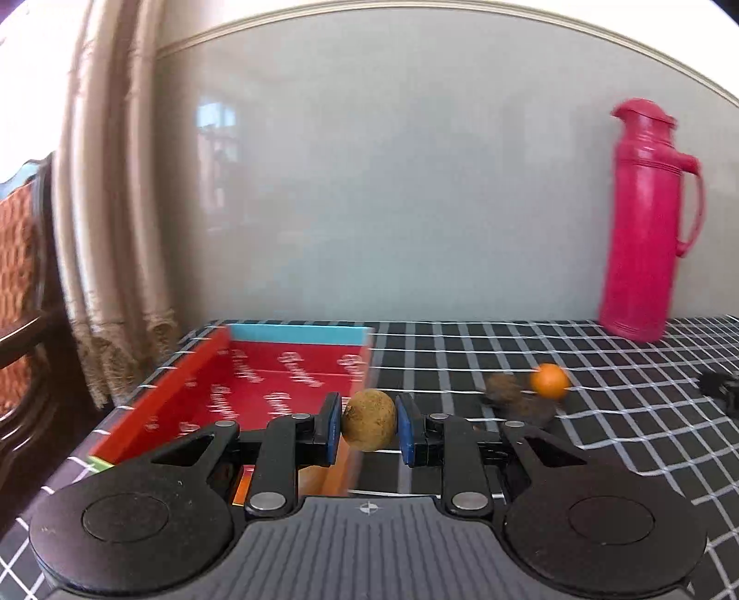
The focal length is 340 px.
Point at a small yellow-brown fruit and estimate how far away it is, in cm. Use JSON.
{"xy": [368, 419], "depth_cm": 12.9}
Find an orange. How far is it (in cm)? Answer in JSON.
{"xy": [550, 382], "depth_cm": 31.1}
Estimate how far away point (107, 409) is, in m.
0.502
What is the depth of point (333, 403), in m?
0.120
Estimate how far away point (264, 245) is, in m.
0.560
